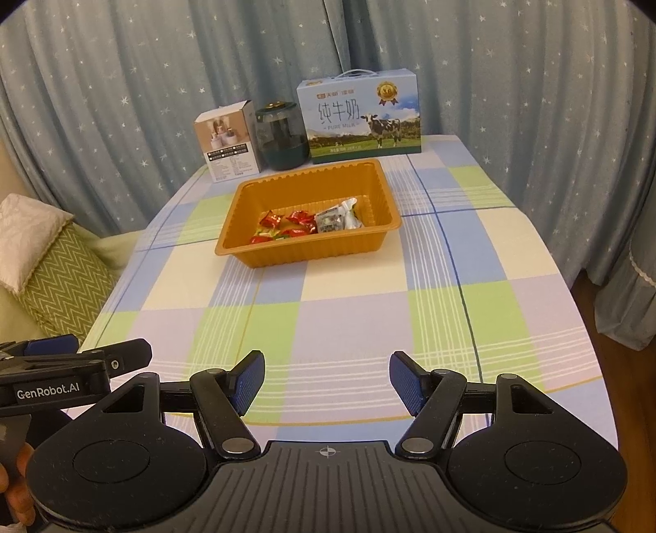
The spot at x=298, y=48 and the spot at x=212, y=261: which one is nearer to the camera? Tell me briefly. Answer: The spot at x=212, y=261 is closer.
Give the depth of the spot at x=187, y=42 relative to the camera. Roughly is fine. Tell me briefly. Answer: It's roughly 63 centimeters from the lens.
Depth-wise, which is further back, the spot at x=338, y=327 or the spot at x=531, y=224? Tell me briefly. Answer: Probably the spot at x=531, y=224.
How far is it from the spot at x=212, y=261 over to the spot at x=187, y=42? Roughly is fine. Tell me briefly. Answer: Close to 72 centimeters.
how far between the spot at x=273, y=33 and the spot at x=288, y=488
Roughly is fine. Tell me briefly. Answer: About 102 centimeters, straight-line.
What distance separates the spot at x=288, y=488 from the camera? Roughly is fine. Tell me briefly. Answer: Estimated at 5 centimeters.
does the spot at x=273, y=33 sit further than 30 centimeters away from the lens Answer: yep
